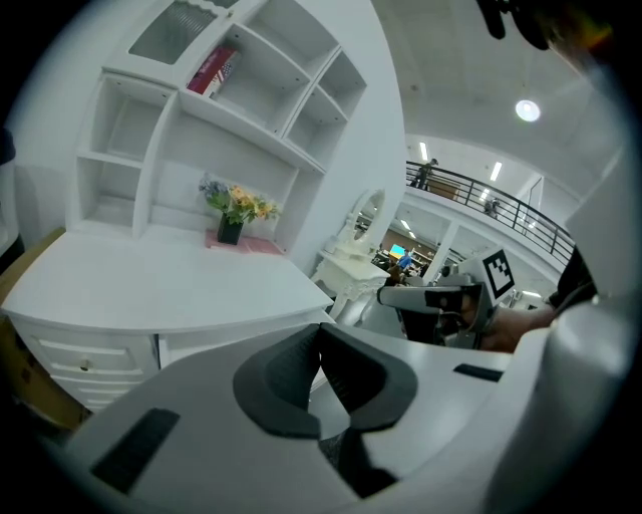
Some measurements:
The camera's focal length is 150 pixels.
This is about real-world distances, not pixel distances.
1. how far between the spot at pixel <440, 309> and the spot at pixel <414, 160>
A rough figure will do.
It's about 639 centimetres.
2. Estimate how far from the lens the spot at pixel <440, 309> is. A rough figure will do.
Roughly 14 centimetres from the viewpoint.
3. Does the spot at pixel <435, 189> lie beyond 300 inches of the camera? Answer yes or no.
no
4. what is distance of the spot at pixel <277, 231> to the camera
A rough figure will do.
Depth: 95 centimetres.
